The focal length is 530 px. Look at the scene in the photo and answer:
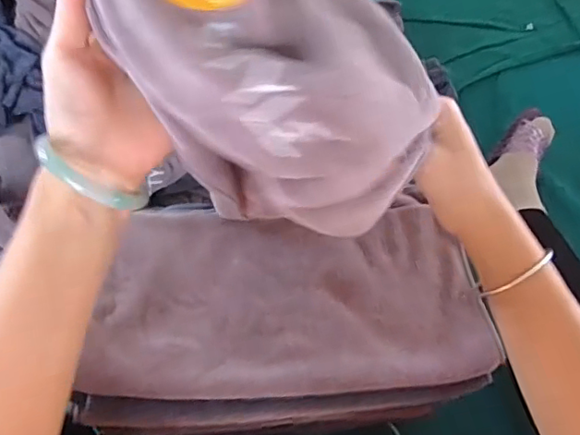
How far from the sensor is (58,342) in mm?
283

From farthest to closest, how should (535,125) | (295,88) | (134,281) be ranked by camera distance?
(535,125), (134,281), (295,88)

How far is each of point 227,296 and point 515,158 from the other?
0.614 meters

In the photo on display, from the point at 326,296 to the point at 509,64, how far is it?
32.57 inches

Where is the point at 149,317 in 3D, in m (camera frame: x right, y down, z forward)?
(-0.113, 0.076, 0.438)

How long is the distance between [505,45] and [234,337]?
3.011 feet

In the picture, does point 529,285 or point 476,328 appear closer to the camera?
point 529,285

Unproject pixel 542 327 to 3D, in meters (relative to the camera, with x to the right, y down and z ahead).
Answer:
(0.166, 0.070, 0.373)

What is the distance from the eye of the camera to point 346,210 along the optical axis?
309 mm

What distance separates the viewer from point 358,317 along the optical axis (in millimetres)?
473

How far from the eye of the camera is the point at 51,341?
11.01 inches

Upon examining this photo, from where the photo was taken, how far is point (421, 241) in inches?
20.36

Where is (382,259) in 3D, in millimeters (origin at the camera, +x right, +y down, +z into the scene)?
(84, 35, 499)

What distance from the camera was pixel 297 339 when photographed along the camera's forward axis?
1.460 feet

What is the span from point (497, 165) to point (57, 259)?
76.7 centimetres

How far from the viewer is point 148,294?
451 mm

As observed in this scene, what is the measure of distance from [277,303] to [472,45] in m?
0.855

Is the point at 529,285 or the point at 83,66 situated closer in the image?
the point at 83,66

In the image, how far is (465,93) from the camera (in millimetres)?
1059

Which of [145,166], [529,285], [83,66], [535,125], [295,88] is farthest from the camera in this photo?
[535,125]

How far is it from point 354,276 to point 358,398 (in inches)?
3.81

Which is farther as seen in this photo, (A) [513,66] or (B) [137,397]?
(A) [513,66]

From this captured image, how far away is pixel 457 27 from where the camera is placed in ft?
3.576
